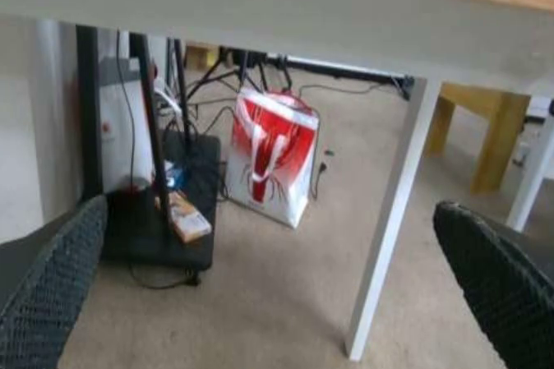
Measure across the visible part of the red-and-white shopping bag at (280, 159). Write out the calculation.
True size ≈ 28.7 cm
Opposite edges: (230, 152), (312, 164)
Apparent size = √((312 − 230)² + (164 − 152)²) = 83 px
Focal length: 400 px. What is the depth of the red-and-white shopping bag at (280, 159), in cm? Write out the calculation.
Distance from the camera = focal length × true size / apparent size = 400 × 28.7 / 83 = 138.3 cm
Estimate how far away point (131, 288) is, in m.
1.084
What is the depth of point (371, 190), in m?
1.702
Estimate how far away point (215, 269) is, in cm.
118.8
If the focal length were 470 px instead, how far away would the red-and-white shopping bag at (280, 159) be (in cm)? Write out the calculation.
Distance from the camera = focal length × true size / apparent size = 470 × 28.7 / 83 = 162.5 cm
